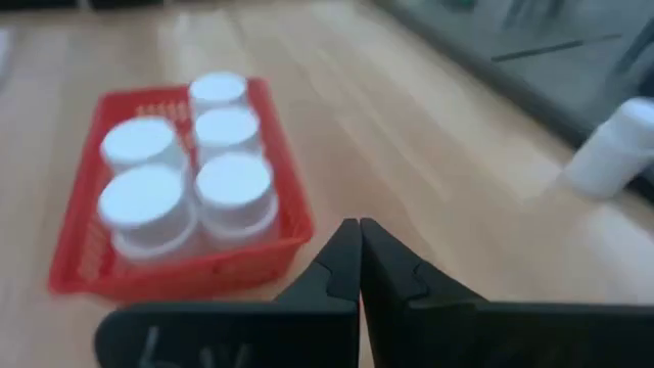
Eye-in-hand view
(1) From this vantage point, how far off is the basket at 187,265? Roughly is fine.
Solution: 0.14 meters.
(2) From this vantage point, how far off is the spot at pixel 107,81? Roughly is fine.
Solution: 0.34 meters.
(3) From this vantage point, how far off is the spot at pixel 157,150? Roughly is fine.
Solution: 0.16 meters.
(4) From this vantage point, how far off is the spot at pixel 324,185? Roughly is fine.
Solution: 0.25 meters.
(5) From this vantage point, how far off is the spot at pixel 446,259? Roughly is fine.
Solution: 0.21 meters.
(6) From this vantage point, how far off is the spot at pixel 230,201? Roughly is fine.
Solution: 0.15 meters.
